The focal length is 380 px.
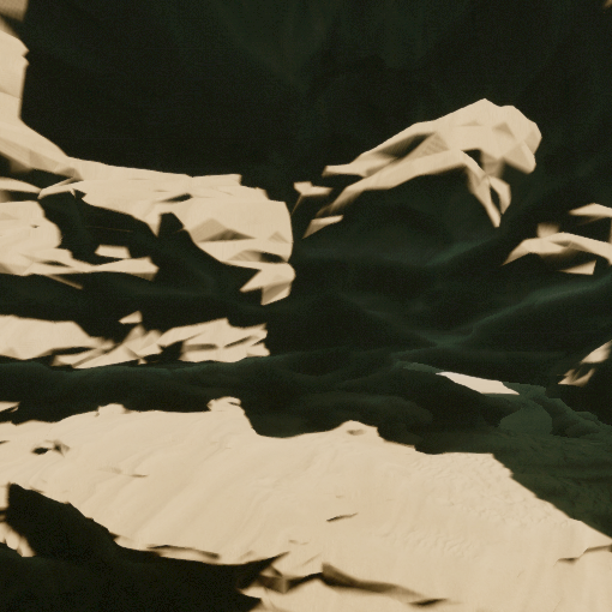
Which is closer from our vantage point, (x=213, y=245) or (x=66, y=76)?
(x=213, y=245)

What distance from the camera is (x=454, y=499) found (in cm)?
1081

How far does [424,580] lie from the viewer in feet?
27.0

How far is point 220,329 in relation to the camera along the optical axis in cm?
1323

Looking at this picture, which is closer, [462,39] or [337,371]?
[462,39]

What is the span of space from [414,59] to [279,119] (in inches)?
226

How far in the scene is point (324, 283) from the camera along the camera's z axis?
14.2m

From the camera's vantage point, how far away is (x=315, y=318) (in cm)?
1510

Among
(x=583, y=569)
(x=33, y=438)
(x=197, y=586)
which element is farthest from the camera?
(x=33, y=438)

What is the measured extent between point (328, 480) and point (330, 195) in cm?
866

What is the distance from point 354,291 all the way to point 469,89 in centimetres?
767

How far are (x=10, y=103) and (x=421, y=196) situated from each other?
13.4 metres

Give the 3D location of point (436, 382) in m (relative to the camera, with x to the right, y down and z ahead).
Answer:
(6.69, 3.89, 19.11)

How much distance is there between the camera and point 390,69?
13.2 metres

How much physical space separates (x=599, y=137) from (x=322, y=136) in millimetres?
8797

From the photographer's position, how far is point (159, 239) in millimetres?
12162

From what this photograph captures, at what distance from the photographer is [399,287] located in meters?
13.5

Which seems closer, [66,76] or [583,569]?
[583,569]

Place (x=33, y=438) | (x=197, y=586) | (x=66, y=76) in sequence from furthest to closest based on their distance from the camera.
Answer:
(x=66, y=76) → (x=33, y=438) → (x=197, y=586)

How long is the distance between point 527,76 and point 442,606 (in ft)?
46.1

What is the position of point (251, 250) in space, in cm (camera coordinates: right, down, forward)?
(-169, -177, 1237)

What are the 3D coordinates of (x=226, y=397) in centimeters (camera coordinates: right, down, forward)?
(-289, 339, 1450)

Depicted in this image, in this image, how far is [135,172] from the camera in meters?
12.9
